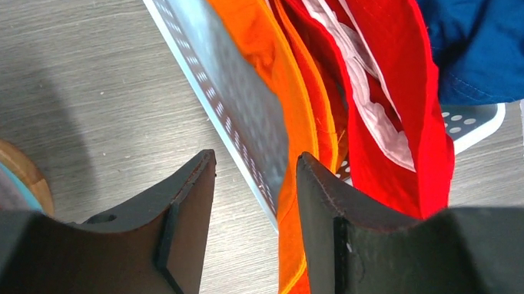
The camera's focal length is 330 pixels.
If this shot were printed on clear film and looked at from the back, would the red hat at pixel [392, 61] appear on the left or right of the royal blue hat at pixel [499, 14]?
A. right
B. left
A. right
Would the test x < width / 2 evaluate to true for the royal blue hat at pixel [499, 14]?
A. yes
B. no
B. no
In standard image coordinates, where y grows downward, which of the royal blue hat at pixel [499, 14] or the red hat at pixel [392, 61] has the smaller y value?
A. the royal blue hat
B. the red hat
A. the royal blue hat
